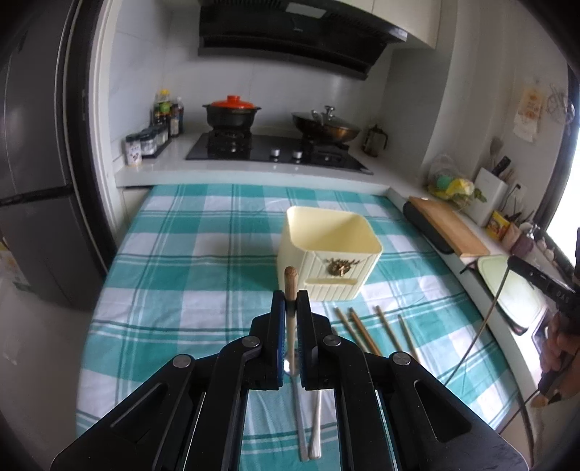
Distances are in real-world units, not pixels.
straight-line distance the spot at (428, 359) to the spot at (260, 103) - 49.5 in
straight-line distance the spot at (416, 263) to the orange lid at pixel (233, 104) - 33.8 in
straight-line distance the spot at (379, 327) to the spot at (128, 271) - 20.0 in
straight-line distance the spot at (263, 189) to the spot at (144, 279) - 18.1 in
